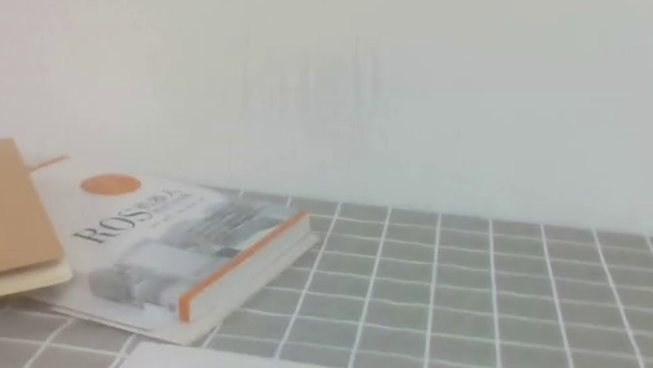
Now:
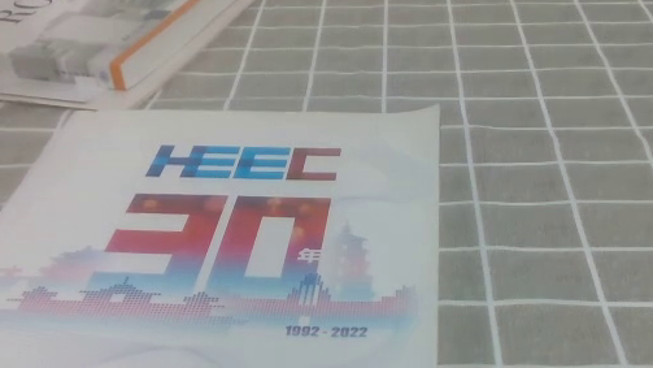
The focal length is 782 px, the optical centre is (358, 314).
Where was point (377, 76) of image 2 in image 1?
[421, 335]
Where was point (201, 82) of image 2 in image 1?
[259, 321]
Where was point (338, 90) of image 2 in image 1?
[384, 346]
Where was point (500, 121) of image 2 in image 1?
out of view
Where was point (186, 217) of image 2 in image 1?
out of view
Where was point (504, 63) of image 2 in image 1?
[541, 338]
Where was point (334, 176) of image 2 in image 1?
out of view
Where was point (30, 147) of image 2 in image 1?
out of view
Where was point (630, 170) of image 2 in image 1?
out of view
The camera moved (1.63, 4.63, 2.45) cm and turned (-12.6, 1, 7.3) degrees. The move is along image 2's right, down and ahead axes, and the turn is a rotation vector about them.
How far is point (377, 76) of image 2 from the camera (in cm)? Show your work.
In image 1: (421, 335)
Lens distortion: small
Without the rotation = (421, 335) rotated by (12.6, -1, -7.3) degrees = (399, 154)
Shift in y = 154 - 76 = 78 px
Pixels from centre = 154 - 314 = -160 px
Depth = (focal length * move down - pixels from centre * move ahead) / shift = (782 * 4.63 - (-160) * 2.45) / 78 = (3620.66 - (-392)) / 78 = 4012.66 / 78 = 51.4 cm
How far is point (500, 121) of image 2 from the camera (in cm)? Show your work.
In image 1: out of view, so can't triangulate
Depth by eye ≈ 46.7 cm
